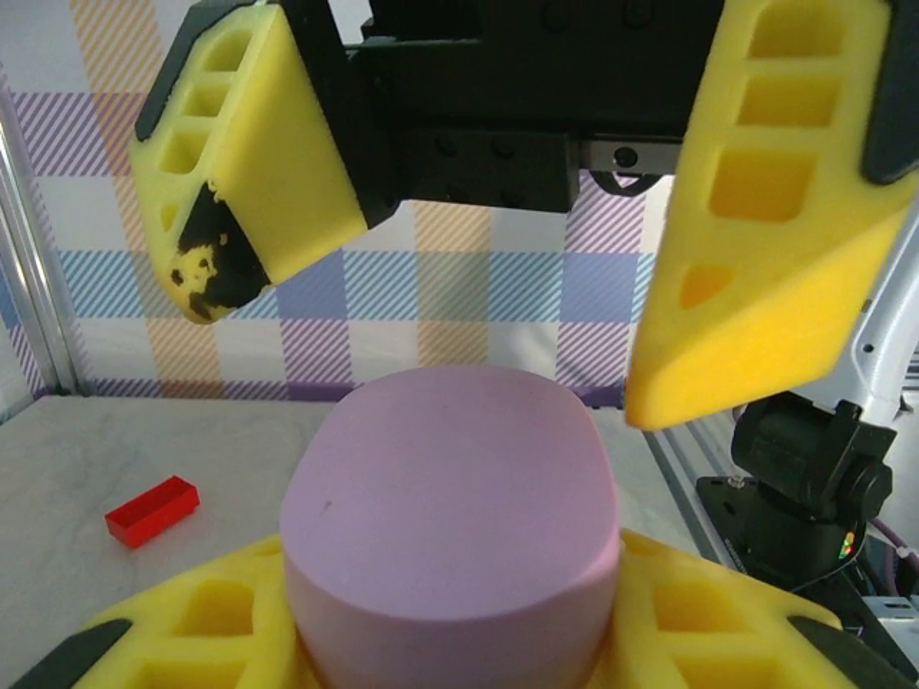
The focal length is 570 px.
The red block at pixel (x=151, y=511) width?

0.037 m

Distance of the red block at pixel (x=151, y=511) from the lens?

0.471 m

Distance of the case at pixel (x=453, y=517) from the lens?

0.063 m

